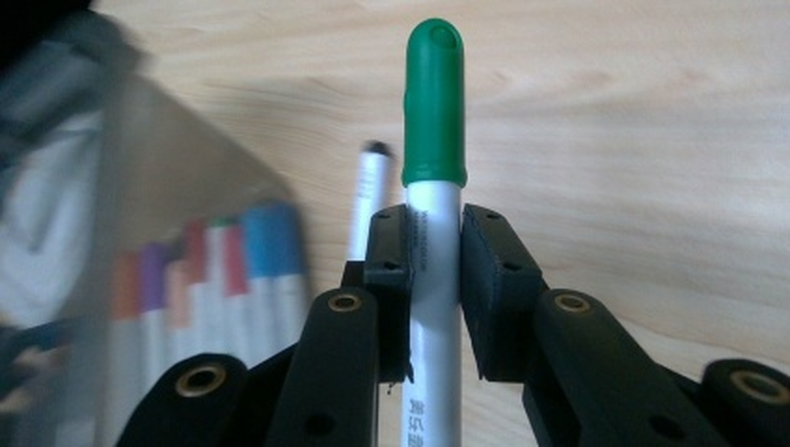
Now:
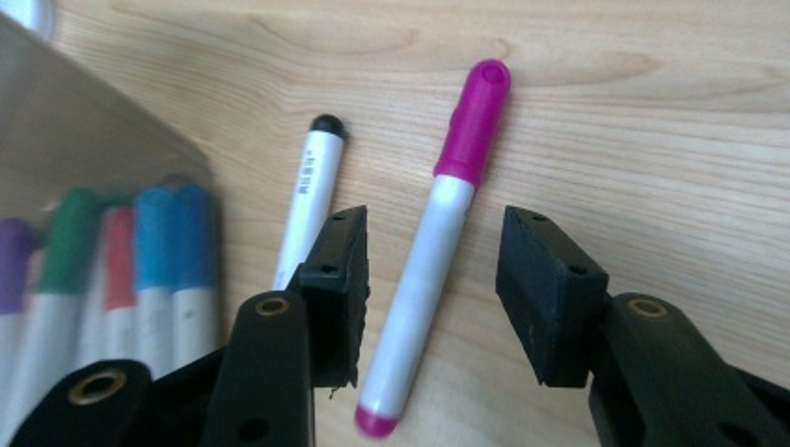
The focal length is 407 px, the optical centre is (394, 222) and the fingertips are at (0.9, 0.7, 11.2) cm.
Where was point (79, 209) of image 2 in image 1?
[200, 227]
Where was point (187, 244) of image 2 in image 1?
[282, 245]
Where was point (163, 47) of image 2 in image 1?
[245, 108]
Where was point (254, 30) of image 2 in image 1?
[313, 88]
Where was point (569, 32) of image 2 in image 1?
[545, 61]
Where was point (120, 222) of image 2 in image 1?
[230, 234]
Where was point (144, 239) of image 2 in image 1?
[249, 244]
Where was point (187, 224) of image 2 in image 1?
[279, 230]
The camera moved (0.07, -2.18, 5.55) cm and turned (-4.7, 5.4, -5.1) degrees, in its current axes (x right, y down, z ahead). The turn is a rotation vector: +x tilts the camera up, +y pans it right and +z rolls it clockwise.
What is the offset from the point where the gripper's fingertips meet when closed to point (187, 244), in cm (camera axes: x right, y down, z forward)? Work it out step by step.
Match in image 1: (282, 245)
Lens distortion: small
Corrected for the turn = (282, 245) rotated by (4.7, -5.4, 5.1) degrees = (239, 200)
Parallax in x = 239 - 187 = 52 px
Pixels from centre = 239 - 394 = -155 px
Depth = (focal length * move right - pixels from centre * move ahead) / parallax = (407 * 0.07 - (-155) * 5.55) / 52 = (28.49 - (-860.25)) / 52 = 888.74 / 52 = 17.1 cm
Right of the camera = (x - centre x) * depth / focal length = (187 - 394) * 17.1 / 407 = -8.7 cm
Down from the camera = (y - centre y) * depth / focal length = (244 - 222) * 17.1 / 407 = 0.9 cm
From the fingertips = (right, down, depth) - fingertips = (-8.7, 0.9, 17.1) - (0.9, 0.7, 11.2) = (-9.6, 0.2, 5.9) cm
Is that point where the fingertips would close? no
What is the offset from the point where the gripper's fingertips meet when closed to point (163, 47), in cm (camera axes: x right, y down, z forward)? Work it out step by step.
Match in image 1: (245, 108)
Lens distortion: small
Corrected for the turn = (245, 108) rotated by (4.7, -5.4, 5.1) degrees = (208, 50)
Parallax in x = 208 - 163 = 45 px
Pixels from centre = 208 - 394 = -186 px
Depth = (focal length * move right - pixels from centre * move ahead) / parallax = (407 * 0.07 - (-186) * 5.55) / 45 = (28.49 - (-1032.3)) / 45 = 1060.79 / 45 = 23.6 cm
Right of the camera ≈ -13.6 cm
Down from the camera ≈ -10.3 cm
From the fingertips = (right, down, depth) - fingertips = (-13.6, -10.3, 23.6) - (0.9, 0.7, 11.2) = (-14.5, -11.0, 12.4) cm
Is that point where the fingertips would close? no
